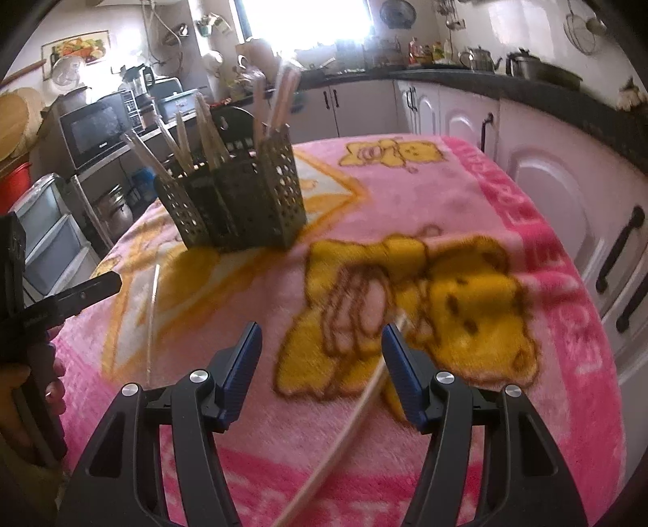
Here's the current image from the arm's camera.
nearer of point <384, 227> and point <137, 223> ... Point <384, 227>.
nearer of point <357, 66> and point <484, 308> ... Point <484, 308>.
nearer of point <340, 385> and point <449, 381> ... Point <449, 381>.
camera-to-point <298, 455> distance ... 121mm.
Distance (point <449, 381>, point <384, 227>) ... 214mm.
